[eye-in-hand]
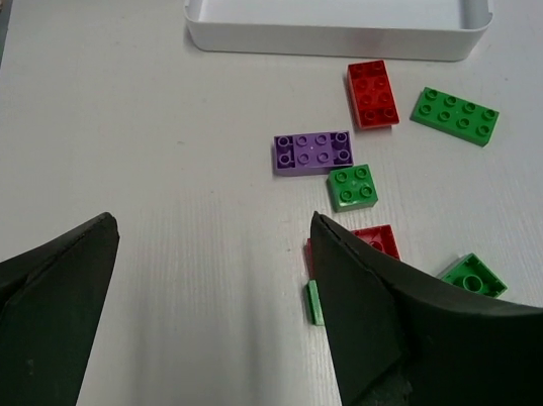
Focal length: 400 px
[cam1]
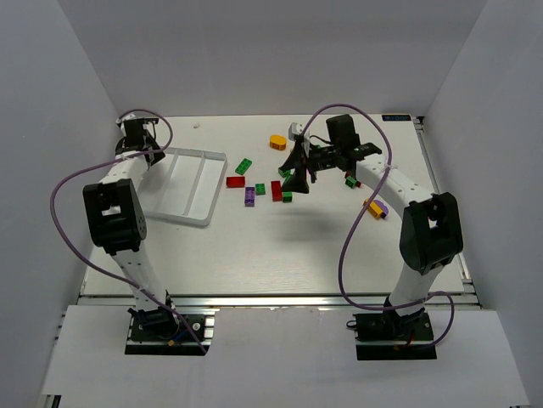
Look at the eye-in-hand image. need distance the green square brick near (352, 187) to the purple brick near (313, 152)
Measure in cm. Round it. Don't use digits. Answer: four centimetres
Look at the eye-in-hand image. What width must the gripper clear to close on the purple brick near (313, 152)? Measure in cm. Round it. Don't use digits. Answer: three centimetres
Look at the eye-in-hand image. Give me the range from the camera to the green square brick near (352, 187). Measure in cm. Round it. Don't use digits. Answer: thirty-two centimetres
